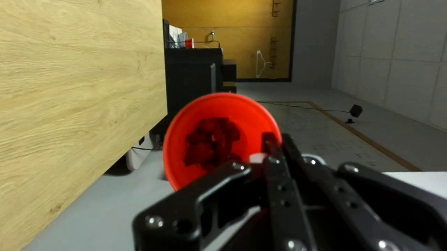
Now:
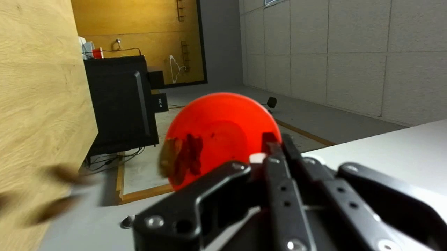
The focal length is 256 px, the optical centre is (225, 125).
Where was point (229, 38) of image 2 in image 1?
[323, 37]
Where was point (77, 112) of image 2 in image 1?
[145, 93]
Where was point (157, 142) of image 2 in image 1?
hidden
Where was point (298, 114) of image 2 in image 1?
[387, 129]
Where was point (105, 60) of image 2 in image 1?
[189, 50]
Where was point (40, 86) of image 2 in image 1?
[108, 67]
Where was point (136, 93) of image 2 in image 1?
[209, 83]
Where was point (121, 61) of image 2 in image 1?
[199, 52]
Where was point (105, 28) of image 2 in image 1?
[203, 20]
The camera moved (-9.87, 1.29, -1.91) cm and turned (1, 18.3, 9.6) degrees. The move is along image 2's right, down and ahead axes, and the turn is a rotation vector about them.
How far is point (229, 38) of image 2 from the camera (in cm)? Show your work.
Same point in image 1: (323, 37)
Lens distortion: small
Without the rotation = (323, 37) rotated by (-1, -18.3, -9.6) degrees = (223, 39)
Shift in x = 223 - 229 = -6 px, too small to triangulate
Depth by eye ≈ 372.5 cm
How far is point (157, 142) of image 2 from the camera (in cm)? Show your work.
Same point in image 1: hidden, so can't triangulate
Depth by eye ≈ 141.6 cm
